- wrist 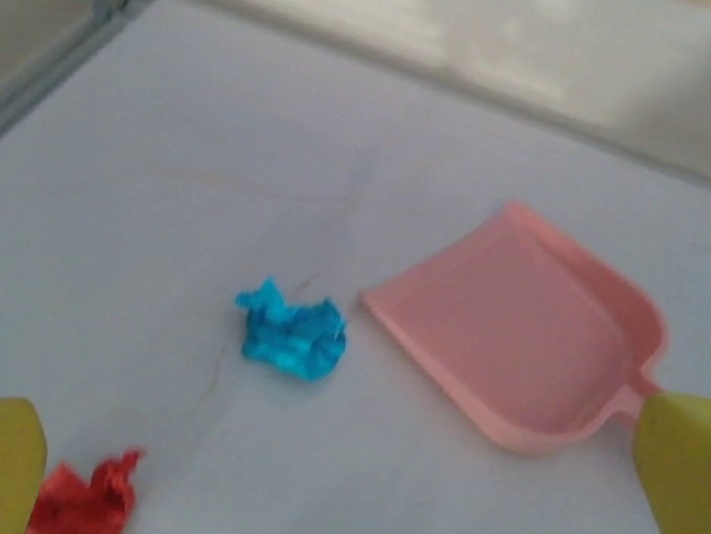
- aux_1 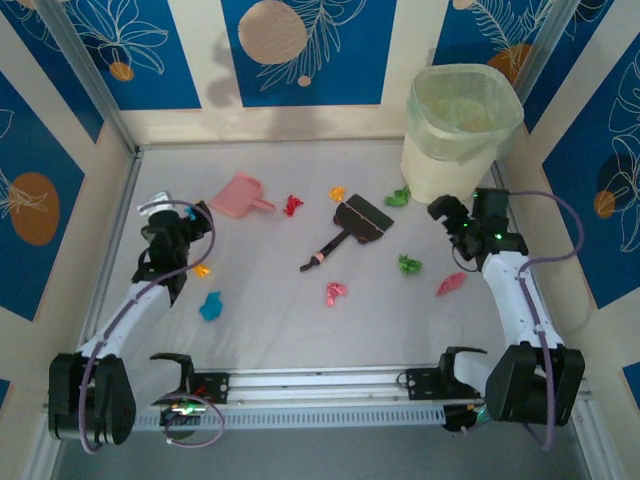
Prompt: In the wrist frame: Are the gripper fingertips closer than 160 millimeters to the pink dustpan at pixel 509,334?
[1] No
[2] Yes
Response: 1

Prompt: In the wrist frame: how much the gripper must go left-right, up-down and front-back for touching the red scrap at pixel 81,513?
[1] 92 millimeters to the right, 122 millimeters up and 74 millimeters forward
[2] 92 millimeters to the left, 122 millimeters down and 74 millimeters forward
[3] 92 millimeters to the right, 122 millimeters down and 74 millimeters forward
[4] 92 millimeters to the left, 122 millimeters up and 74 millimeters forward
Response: 2

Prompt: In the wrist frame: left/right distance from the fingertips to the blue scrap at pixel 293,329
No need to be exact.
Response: 20 millimeters to the left

